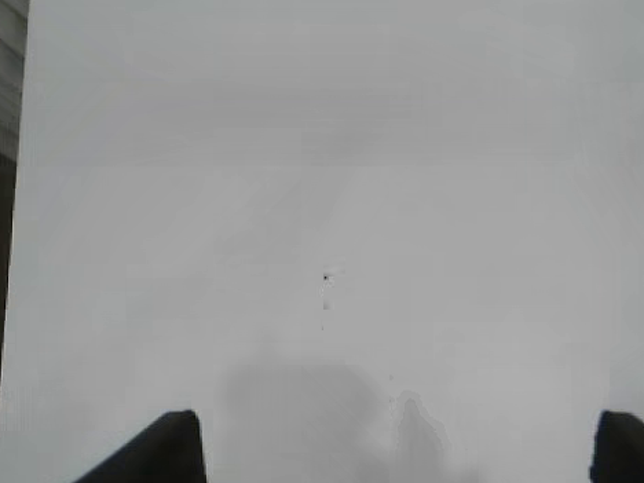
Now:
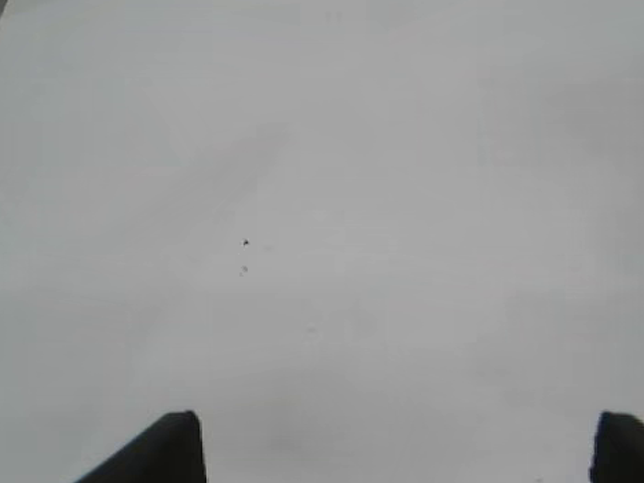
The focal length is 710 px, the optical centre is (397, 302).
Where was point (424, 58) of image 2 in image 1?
[517, 36]
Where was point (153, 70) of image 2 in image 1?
[228, 40]
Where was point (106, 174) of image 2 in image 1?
[194, 179]
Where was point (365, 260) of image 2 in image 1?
[443, 302]
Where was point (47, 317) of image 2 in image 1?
[159, 341]
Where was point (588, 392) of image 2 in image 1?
hidden
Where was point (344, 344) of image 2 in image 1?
[422, 392]
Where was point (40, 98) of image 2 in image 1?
[118, 74]
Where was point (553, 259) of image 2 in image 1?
[624, 316]
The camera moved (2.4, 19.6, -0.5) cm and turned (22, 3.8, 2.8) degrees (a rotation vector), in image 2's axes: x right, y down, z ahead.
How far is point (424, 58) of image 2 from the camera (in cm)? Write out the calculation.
Match in image 1: (517, 36)
Lens distortion: small
Without the rotation = (517, 36) rotated by (-22, -3.8, -2.8) degrees = (457, 317)
Disparity in y = 317 - 58 = 259 px
Pixels from centre = 317 - 302 = 15 px
Depth = (focal length × move down - pixels from centre × move ahead) / disparity = (710 × 19.6 - 15 × (-0.5)) / 259 = (13916 - (-7.5)) / 259 = 13923.5 / 259 = 53.8 cm
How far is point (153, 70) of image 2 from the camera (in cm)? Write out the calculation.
Match in image 1: (228, 40)
Lens distortion: small
Without the rotation = (228, 40) rotated by (-22, -3.8, -2.8) degrees = (183, 331)
Disparity in y = 331 - 70 = 261 px
Pixels from centre = 331 - 302 = 29 px
Depth = (focal length × move down - pixels from centre × move ahead) / disparity = (710 × 19.6 - 29 × (-0.5)) / 261 = (13916 - (-14.5)) / 261 = 13930.5 / 261 = 53.4 cm
